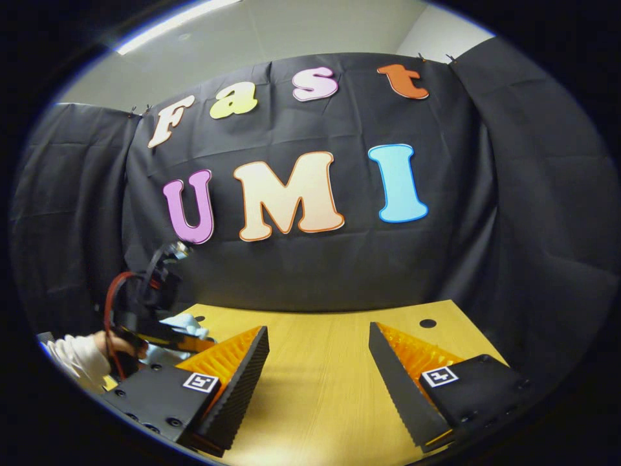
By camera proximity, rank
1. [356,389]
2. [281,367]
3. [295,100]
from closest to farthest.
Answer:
[356,389]
[281,367]
[295,100]

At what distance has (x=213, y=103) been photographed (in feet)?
2.514

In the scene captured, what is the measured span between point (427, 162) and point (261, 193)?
61.8 centimetres

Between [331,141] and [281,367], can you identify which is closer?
[281,367]

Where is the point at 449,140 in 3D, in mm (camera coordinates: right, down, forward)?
(530, -413, 589)

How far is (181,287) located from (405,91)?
4.731ft

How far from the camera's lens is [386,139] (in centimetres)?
65.4

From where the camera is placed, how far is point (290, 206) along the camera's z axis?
2.300 feet

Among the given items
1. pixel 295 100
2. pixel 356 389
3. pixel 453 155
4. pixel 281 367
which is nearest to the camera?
pixel 356 389

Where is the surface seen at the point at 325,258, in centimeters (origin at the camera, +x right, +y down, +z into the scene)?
(4.9, 9.9, 69.6)

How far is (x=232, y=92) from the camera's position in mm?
762

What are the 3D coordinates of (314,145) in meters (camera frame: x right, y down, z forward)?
(0.011, -0.369, 0.709)

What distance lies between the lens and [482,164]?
22.18 inches

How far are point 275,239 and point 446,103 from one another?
98.4 cm

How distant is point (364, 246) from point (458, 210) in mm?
392

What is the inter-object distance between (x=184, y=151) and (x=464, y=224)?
1228mm

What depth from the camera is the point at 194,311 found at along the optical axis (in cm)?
78.3

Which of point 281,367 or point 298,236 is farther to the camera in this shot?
point 298,236

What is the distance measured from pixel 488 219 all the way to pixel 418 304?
1.586 ft

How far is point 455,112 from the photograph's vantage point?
1.854 feet

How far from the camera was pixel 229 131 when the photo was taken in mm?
748

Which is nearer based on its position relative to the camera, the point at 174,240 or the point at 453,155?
the point at 453,155

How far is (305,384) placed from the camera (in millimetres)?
369
